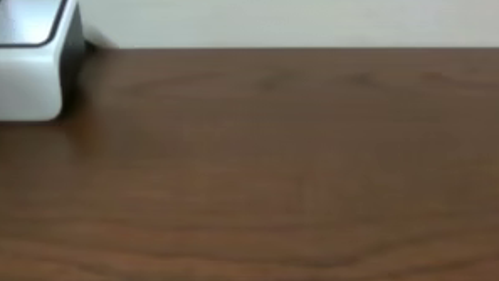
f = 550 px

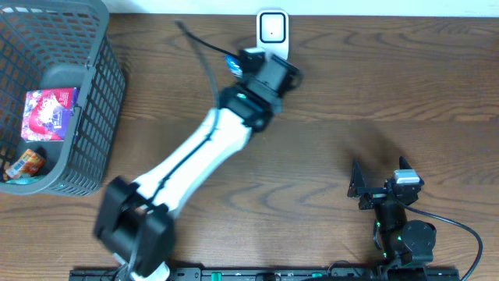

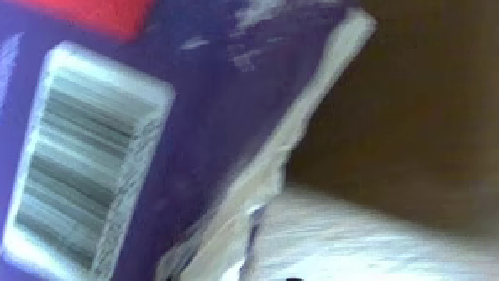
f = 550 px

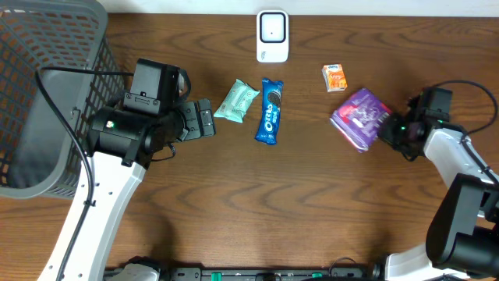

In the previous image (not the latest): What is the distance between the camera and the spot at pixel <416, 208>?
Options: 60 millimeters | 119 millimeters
119 millimeters
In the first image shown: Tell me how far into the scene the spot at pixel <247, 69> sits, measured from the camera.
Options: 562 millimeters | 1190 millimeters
562 millimeters
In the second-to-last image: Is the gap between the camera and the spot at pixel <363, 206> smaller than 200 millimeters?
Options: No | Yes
Yes
